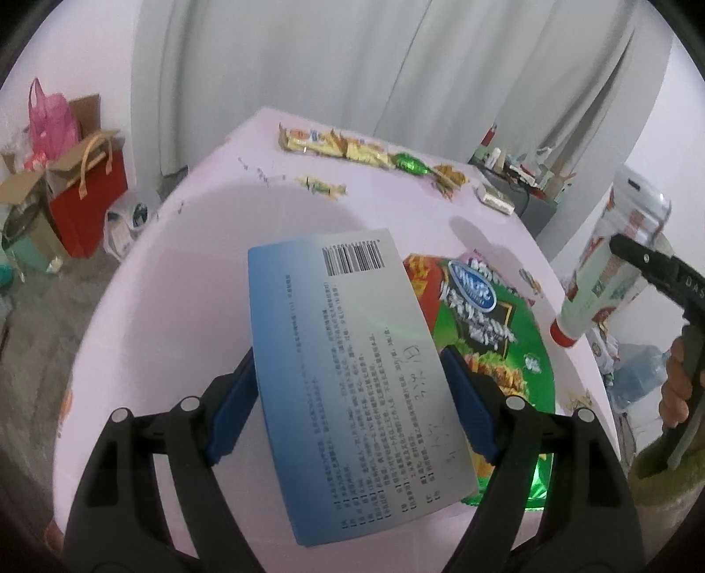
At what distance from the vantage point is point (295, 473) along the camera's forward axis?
7.4 centimetres

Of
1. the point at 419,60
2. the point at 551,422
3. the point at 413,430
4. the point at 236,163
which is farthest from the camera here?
the point at 419,60

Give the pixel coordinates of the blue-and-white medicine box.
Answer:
(353, 379)

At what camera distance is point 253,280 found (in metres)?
0.11

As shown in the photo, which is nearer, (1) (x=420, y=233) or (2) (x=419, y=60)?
(1) (x=420, y=233)

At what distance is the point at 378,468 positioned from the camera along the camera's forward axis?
76mm

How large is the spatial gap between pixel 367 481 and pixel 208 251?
21.2 centimetres

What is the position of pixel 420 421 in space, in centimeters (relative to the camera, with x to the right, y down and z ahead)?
(2.3, 5.0, 8.4)

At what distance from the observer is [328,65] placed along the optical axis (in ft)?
2.32

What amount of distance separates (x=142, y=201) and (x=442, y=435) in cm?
111.9

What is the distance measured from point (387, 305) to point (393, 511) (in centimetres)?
7.8

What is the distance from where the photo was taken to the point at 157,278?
177 millimetres

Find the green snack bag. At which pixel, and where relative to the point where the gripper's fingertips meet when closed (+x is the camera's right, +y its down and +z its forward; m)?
[498,335], offset (0.108, 0.006, 0.047)

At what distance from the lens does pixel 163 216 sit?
219mm

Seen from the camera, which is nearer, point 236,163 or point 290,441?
point 290,441

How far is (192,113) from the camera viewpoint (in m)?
0.76

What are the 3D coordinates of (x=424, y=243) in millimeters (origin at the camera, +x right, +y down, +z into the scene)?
(86, -45, 317)

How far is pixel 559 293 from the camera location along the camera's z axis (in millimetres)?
364

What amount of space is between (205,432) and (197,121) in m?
1.12
